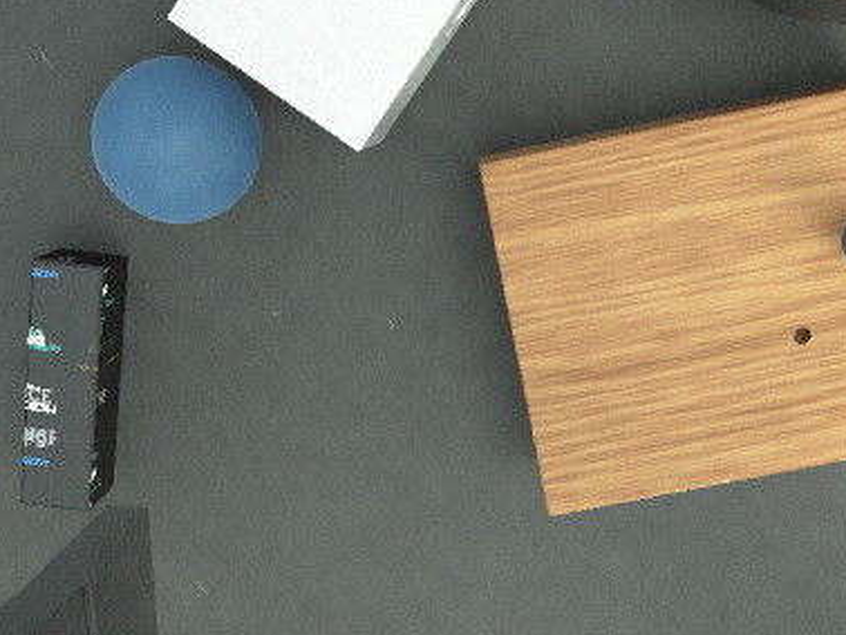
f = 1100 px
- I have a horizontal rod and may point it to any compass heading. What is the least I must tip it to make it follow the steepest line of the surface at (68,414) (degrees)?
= 0
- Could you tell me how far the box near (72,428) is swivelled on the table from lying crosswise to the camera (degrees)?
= 83
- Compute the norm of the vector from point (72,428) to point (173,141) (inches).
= 3
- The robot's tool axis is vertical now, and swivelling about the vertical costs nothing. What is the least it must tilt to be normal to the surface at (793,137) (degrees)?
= 0
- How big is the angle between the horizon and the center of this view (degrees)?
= 79
